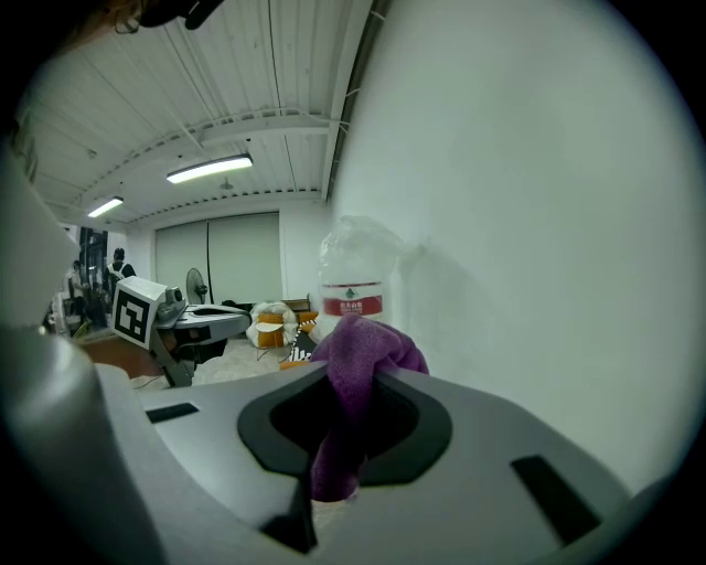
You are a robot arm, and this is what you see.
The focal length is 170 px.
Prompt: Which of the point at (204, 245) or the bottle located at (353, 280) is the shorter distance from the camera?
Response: the bottle located at (353, 280)

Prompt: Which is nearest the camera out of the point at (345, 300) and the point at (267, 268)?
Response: the point at (345, 300)

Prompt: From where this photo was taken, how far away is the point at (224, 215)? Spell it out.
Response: ten feet

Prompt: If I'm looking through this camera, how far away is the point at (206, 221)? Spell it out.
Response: ten feet

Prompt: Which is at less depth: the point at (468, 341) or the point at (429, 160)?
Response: the point at (468, 341)

